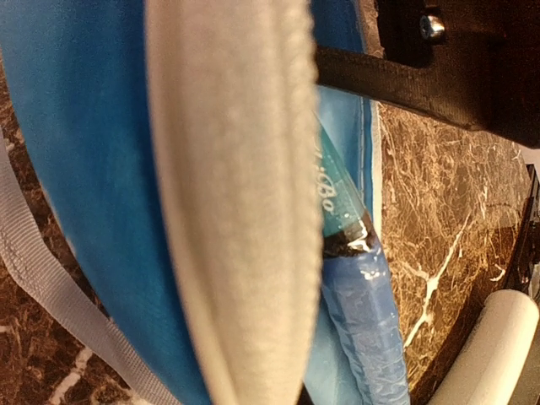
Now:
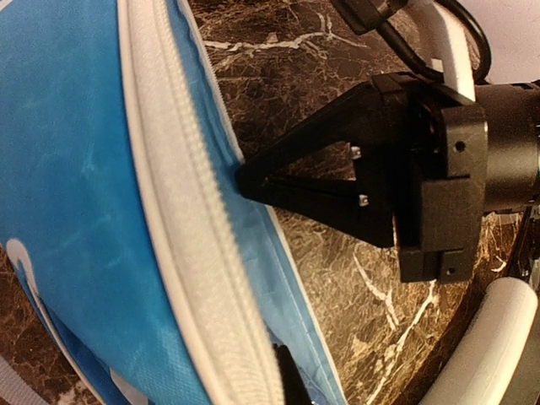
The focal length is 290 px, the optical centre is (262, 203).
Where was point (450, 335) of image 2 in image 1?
[445, 353]
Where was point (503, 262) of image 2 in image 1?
[502, 270]
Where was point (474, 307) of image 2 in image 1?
[472, 321]
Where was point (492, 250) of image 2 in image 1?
[491, 258]
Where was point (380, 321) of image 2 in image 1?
hidden
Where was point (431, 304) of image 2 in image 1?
[425, 323]
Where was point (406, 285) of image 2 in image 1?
[398, 306]
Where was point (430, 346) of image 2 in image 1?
[424, 367]
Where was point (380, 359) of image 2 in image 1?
hidden
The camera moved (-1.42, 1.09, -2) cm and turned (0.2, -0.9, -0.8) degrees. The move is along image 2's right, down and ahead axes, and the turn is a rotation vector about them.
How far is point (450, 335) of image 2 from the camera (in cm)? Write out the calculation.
Same point in image 1: (445, 353)
Lens distortion: too large to triangulate
Estimated depth ~ 21.2 cm
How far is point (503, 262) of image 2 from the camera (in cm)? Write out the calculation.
Same point in image 1: (502, 270)
Lens distortion: too large to triangulate
Estimated depth ~ 27.8 cm
